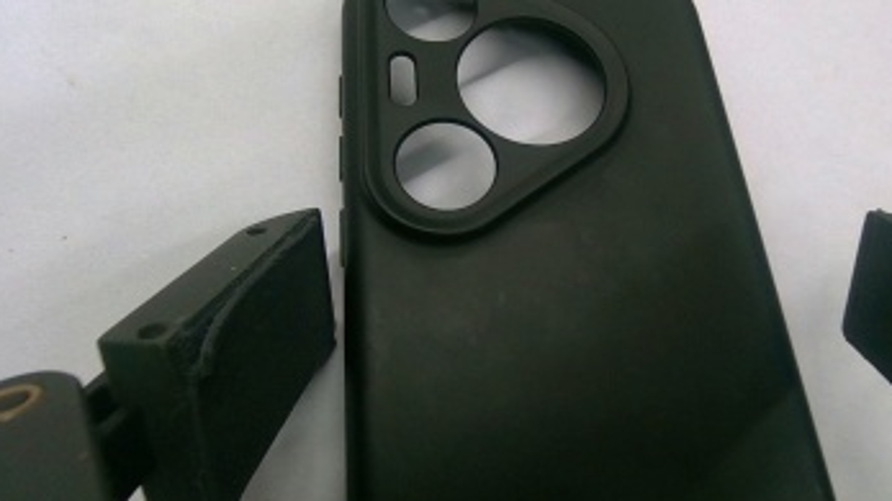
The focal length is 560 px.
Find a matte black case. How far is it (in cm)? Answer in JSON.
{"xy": [577, 399], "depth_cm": 9.1}
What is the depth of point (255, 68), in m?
0.114
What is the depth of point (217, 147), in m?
0.106
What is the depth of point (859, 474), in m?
0.104
